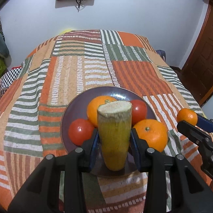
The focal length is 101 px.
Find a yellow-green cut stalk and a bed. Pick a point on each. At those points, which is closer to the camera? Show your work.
Yellow-green cut stalk: pixel (113, 130), depth ~ 8.6 cm
Bed: pixel (139, 72), depth ~ 33.2 cm
Depths: 8.6 < 33.2
Answer: yellow-green cut stalk
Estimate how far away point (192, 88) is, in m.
1.55
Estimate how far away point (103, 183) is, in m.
0.13
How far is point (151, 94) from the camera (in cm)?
26.6
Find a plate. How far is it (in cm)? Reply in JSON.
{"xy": [75, 105], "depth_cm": 19.6}
